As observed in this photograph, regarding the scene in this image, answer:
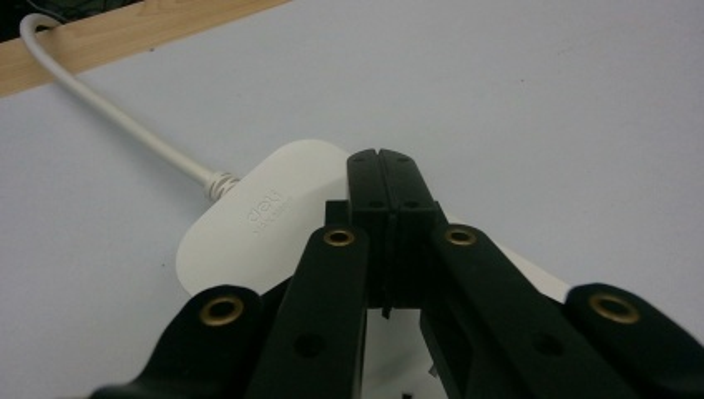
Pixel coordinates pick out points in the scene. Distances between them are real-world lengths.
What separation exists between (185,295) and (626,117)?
21.4cm

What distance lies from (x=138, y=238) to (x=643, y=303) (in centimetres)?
16.4

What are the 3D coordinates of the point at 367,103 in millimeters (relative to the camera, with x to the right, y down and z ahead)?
(8, -49, 185)

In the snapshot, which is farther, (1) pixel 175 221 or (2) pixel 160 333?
(1) pixel 175 221

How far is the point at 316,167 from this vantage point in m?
0.125

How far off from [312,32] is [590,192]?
0.568 feet

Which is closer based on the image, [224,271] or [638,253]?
[224,271]

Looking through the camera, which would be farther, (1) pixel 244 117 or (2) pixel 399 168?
(1) pixel 244 117

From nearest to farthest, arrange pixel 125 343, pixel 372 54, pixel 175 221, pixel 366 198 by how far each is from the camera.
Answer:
pixel 366 198, pixel 125 343, pixel 175 221, pixel 372 54

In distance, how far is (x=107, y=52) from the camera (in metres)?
0.245

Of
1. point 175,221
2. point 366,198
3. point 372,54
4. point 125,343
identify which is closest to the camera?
point 366,198

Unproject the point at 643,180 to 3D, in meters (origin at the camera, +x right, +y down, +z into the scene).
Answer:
(0.126, -0.008, 0.154)

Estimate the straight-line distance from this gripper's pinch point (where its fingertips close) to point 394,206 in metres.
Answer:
0.025

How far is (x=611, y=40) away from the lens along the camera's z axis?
206mm

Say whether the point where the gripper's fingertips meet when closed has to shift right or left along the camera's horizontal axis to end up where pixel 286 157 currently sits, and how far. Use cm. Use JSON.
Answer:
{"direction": "left", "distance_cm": 2.8}

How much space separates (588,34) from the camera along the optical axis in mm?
210

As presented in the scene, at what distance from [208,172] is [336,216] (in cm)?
7.1

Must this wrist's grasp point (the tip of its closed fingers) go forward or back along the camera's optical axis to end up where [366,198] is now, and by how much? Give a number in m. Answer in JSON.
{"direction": "back", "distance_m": 0.021}

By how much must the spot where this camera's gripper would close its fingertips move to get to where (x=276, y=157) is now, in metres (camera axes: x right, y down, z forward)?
(-0.031, -0.010, 0.020)

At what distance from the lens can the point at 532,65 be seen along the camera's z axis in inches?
7.72

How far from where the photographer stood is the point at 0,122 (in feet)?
0.622

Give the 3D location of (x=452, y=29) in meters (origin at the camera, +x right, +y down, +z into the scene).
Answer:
(0.060, -0.103, 0.216)

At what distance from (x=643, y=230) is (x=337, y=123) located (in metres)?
0.137

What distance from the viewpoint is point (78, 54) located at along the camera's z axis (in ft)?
0.812

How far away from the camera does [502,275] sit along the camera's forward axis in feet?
0.216

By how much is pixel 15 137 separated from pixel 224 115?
0.352ft

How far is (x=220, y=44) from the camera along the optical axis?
21.7 cm
